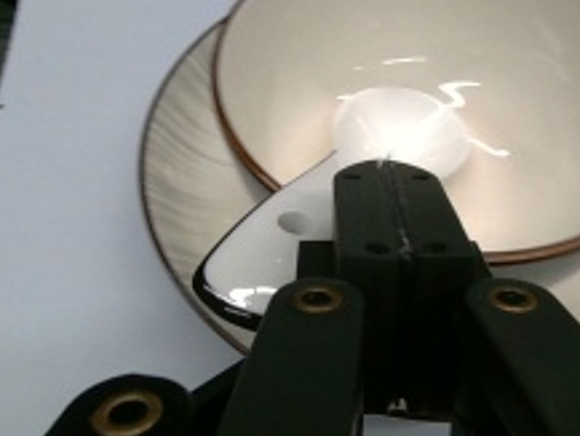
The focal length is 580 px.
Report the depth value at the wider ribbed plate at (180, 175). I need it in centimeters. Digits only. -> 19.0
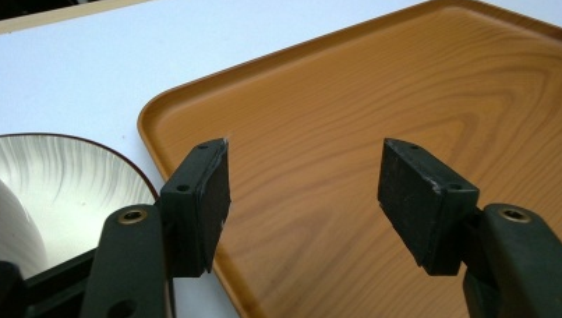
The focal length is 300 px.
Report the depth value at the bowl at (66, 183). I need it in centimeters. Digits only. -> 16.2
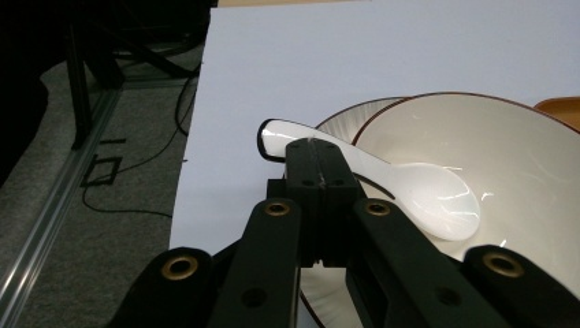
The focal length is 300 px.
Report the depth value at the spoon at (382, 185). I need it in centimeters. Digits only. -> 13.2
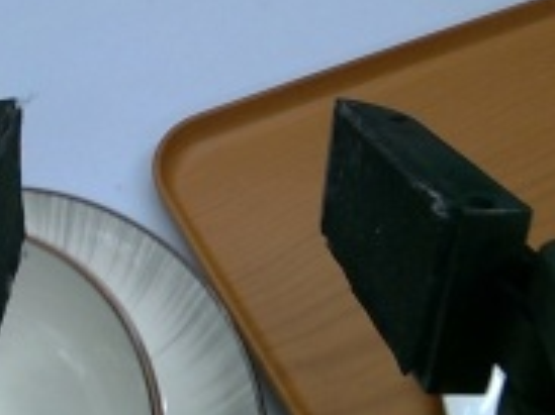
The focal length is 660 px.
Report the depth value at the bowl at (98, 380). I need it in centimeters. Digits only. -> 17.7
